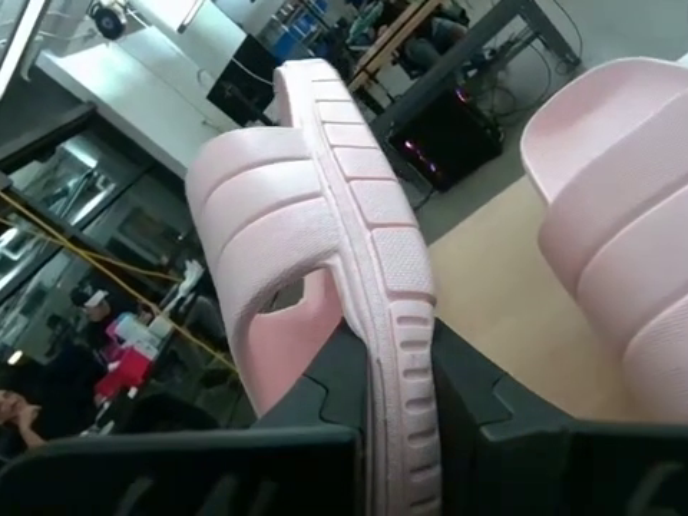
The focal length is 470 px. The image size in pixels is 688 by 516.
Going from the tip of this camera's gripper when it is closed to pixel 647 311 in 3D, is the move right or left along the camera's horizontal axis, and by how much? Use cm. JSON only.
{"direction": "right", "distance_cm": 6.9}

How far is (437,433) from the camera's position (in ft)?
0.268

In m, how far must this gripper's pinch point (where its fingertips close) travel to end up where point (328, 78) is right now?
0.075

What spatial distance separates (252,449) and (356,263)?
0.063 metres

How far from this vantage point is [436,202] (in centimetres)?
303.1

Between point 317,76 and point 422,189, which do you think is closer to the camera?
point 317,76

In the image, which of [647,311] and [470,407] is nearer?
[470,407]

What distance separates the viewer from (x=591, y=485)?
0.131ft

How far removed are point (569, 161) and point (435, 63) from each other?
9.836 feet

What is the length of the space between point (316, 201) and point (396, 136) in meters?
2.922

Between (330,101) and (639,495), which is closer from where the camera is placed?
(639,495)

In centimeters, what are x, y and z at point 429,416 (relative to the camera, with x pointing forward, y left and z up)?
(8.3, -1.5, -2.8)

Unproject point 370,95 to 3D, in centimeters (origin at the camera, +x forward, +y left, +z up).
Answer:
(328.0, -18.8, 114.9)

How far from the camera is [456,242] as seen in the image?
0.304 metres

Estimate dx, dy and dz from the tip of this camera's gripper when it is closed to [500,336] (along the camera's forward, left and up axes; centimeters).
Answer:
(10.9, -6.2, -1.8)

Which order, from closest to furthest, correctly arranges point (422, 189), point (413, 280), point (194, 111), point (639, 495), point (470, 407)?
point (639, 495)
point (470, 407)
point (413, 280)
point (422, 189)
point (194, 111)

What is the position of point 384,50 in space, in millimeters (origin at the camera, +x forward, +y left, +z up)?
(2889, -255, 1292)

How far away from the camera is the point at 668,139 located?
12.2cm

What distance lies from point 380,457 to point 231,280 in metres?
0.050

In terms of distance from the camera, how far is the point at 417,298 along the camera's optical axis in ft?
0.304

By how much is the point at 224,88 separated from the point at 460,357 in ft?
11.117

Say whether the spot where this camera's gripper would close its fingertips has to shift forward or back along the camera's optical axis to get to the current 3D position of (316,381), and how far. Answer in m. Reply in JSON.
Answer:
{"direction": "back", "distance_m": 0.036}

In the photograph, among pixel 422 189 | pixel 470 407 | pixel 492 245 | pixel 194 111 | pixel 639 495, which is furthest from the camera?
pixel 194 111

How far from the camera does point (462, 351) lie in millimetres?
86

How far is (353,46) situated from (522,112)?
1.228 metres

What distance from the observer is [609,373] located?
16.4 cm

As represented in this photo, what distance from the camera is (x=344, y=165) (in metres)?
0.109
